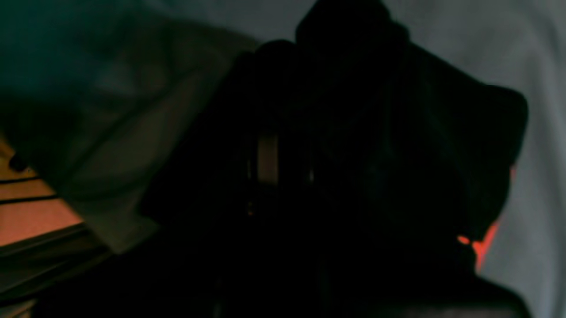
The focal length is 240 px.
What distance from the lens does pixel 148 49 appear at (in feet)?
0.604

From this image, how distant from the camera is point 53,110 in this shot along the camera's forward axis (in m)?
0.180

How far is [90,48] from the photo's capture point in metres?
0.182

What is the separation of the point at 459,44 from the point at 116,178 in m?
0.289

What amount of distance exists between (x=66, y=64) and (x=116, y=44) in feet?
0.133

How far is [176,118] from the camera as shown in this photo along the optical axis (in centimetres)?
18.6

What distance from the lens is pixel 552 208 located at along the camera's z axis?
0.618ft

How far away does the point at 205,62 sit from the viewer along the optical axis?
0.188 m

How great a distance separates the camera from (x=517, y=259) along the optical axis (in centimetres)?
18.6

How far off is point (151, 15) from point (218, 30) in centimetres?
5.2

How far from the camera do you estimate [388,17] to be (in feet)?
0.602

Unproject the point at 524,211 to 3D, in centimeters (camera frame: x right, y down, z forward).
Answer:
(19.0, 4.1, 18.8)

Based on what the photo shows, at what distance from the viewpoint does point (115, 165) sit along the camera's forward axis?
184 mm

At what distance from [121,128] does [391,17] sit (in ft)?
0.738

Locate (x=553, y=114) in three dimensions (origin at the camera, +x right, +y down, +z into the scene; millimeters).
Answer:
(218, -36, 192)

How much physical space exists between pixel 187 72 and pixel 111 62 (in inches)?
2.26

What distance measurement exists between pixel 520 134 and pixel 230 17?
247 millimetres

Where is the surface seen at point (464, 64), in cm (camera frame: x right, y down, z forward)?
(14.5, -7.5, 19.1)
